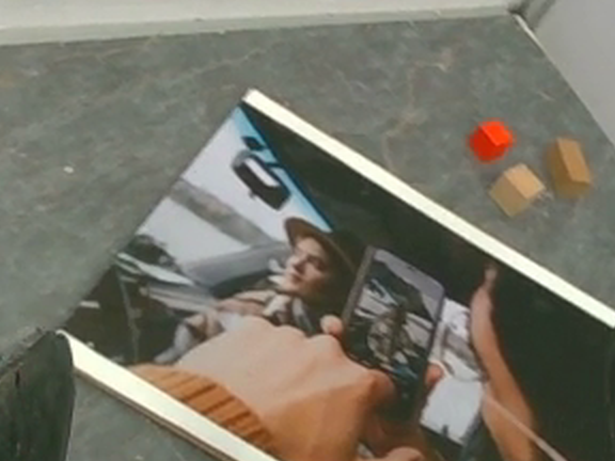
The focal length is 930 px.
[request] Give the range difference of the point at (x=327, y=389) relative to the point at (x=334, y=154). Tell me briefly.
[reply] Roughly -135 mm.
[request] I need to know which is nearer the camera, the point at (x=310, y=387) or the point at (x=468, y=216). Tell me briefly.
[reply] The closer one is the point at (x=310, y=387).
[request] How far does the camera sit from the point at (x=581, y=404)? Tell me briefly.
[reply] Roughly 700 mm.
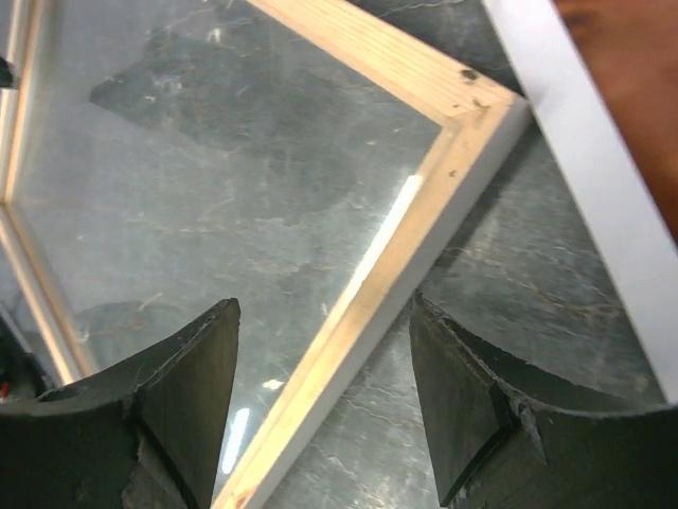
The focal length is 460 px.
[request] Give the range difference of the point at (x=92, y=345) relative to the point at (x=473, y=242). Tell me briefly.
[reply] Roughly 206 mm.
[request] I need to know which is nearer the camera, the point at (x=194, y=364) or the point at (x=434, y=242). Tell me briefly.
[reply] The closer one is the point at (x=194, y=364).
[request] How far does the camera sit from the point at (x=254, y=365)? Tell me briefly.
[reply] Roughly 237 mm.
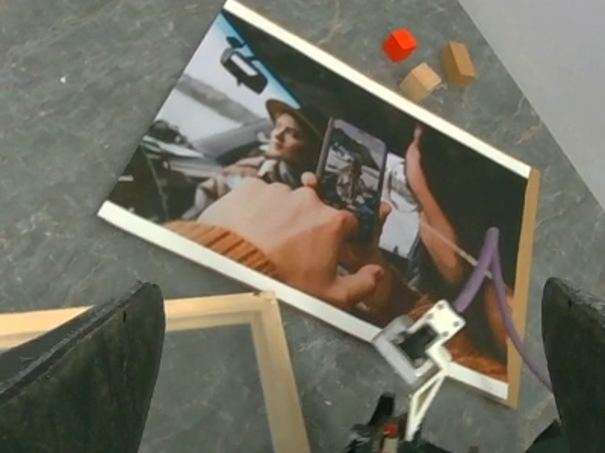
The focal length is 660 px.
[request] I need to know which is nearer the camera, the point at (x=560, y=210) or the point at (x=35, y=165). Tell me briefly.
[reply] The closer one is the point at (x=35, y=165).
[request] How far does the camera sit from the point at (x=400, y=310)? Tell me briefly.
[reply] Roughly 602 mm.
